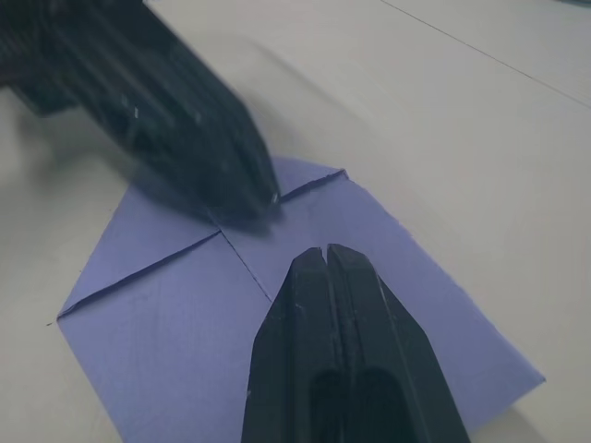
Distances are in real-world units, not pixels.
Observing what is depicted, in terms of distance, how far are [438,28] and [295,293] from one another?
9.95 inches

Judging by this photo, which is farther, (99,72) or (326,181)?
(326,181)

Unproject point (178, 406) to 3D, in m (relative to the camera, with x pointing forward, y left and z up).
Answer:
(0.078, 0.025, -0.041)

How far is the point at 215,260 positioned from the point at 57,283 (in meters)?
0.04

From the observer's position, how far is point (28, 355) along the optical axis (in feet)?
0.28

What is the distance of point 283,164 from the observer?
0.13 m

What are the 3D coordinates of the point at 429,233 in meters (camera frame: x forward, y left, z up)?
(0.117, -0.043, -0.004)

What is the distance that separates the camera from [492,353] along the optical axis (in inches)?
3.32

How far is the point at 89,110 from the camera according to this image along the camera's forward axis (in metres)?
0.10

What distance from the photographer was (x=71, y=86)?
0.09 metres

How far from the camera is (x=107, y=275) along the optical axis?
0.10 metres

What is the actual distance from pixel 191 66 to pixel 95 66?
0.02m

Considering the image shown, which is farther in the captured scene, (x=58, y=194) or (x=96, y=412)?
(x=58, y=194)

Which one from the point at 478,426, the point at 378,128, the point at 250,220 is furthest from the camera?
the point at 378,128

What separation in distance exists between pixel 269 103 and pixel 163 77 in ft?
0.25

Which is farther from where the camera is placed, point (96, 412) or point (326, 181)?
point (326, 181)

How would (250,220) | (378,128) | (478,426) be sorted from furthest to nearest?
1. (378,128)
2. (250,220)
3. (478,426)

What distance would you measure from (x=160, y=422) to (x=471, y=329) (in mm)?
74

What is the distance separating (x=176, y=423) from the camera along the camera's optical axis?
7.6 centimetres

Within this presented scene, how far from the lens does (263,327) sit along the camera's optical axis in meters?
0.07

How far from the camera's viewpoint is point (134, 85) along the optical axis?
8.8 centimetres

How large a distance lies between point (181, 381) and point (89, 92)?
7.5 cm

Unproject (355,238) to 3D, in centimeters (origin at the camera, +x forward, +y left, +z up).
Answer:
(11.0, -1.8, -0.6)
